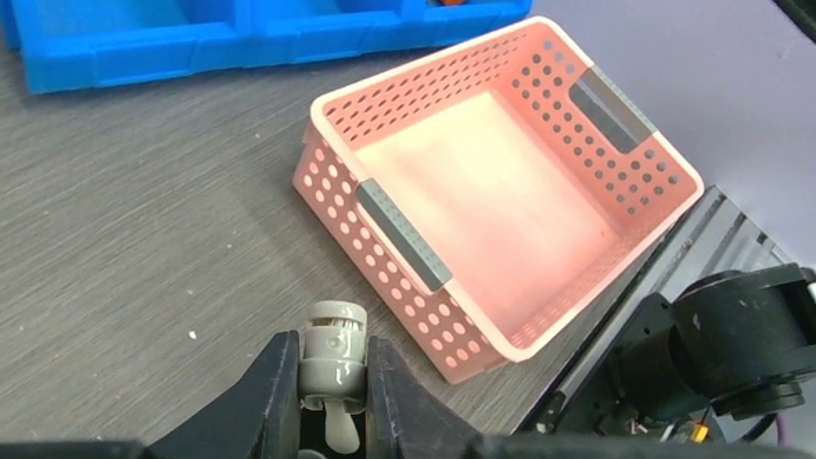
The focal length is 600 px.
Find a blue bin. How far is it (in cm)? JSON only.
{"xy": [168, 57], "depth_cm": 41.2}
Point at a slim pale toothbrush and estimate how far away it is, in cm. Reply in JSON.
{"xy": [337, 345], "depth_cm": 13.0}
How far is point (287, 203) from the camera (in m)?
0.44
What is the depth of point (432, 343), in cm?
40.4
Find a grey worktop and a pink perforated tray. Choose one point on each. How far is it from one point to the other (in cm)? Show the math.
Grey worktop: pixel (99, 265), depth ≈ 37.1 cm
Pink perforated tray: pixel (452, 323), depth ≈ 37.9 cm
Offset in the image plane ≈ 22.4 cm
Depth offset = 37.9 − 37.1 = 0.8 cm
Distance = √(offset in the image plane² + depth offset²) = √(22.4² + 0.8²) = 22.4 cm
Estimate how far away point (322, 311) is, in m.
0.14
